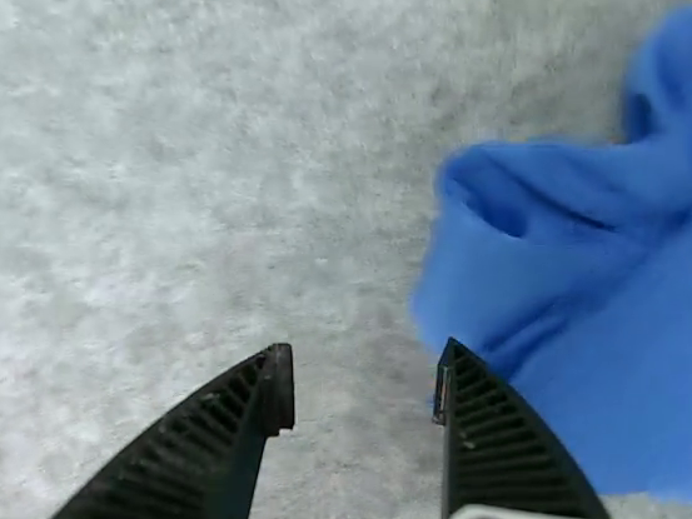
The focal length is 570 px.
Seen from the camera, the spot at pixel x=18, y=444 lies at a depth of 197 mm.
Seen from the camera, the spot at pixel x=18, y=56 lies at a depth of 165 mm.
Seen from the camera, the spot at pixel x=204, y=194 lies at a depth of 181 mm.
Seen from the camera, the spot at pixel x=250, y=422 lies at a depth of 108 mm.
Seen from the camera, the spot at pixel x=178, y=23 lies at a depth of 168 mm.
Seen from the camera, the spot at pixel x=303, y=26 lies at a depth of 172 mm.
